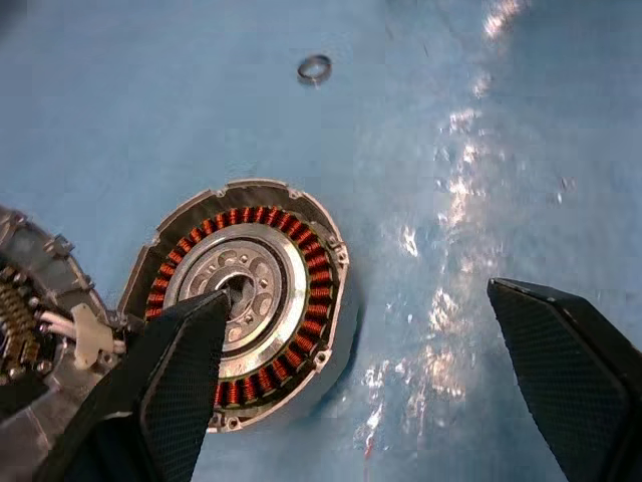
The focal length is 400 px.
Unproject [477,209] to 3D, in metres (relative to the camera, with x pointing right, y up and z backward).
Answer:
(0.068, 0.015, -0.173)

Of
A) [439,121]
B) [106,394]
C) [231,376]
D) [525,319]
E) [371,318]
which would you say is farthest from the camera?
[439,121]

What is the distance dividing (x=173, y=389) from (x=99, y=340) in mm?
55

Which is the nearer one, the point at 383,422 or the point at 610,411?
the point at 610,411

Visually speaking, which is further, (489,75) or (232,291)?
(489,75)

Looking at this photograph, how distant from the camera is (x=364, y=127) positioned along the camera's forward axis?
21.1 cm

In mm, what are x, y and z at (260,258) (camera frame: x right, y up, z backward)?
(-23, -5, -148)

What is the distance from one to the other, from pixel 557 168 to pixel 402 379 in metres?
0.11

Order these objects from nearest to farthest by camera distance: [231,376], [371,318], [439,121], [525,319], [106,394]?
[106,394] < [525,319] < [231,376] < [371,318] < [439,121]

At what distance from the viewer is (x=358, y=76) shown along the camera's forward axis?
22.6cm

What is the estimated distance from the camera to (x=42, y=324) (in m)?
0.11

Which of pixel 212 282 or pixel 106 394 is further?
pixel 212 282

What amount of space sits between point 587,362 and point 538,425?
2.6 centimetres

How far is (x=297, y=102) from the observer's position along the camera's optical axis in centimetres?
22.8

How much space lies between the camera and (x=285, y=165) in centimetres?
20.9

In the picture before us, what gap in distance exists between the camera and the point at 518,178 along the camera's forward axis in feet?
0.57

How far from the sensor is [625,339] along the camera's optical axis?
0.07m

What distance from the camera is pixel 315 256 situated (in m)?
0.14

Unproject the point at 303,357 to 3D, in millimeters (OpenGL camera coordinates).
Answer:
(-6, -38, -132)

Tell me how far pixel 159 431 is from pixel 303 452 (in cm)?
10.2

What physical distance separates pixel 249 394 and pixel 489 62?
0.644 feet

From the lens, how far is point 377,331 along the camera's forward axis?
0.16 meters

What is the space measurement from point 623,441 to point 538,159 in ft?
0.46
